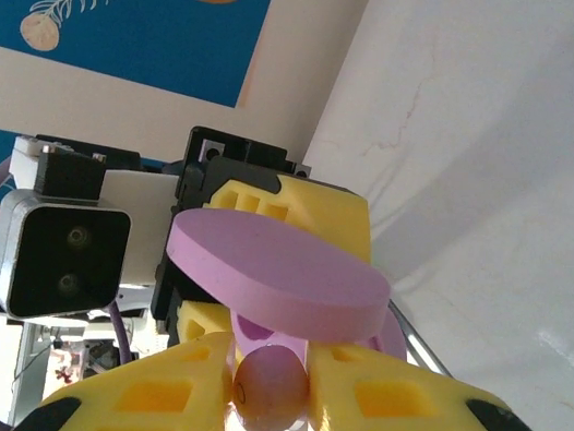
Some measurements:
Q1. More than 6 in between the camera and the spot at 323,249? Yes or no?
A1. No

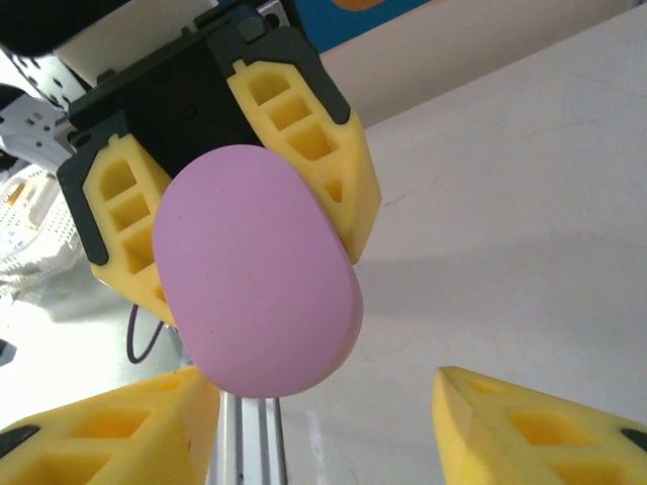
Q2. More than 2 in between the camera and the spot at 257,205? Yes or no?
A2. Yes

